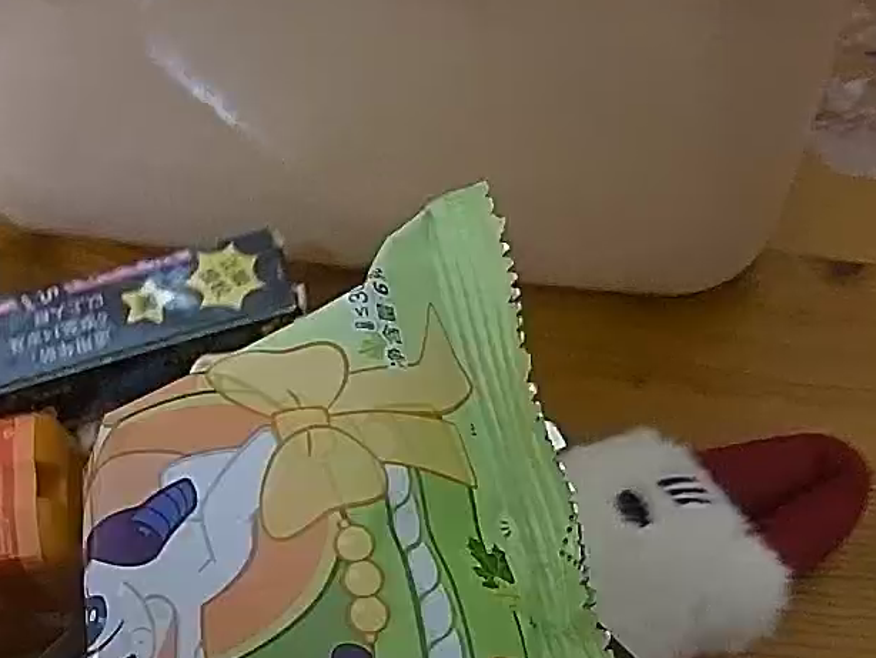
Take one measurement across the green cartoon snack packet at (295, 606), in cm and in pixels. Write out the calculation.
Actual size ≈ 5.3 cm
Endpoints: (86, 640), (586, 559)
Size in pixels = √((586 - 86)² + (640 - 559)²) = 507 px
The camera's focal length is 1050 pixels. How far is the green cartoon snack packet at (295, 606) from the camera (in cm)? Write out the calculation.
Depth = focal length · actual size / size in pixels = 1050 · 5.3 / 507 = 11.0 cm
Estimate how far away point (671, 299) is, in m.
0.267
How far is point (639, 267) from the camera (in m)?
0.250
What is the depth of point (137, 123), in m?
0.234
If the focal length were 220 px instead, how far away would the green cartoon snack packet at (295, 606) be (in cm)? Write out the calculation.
Depth = focal length · actual size / size in pixels = 220 · 5.3 / 507 = 2.3 cm
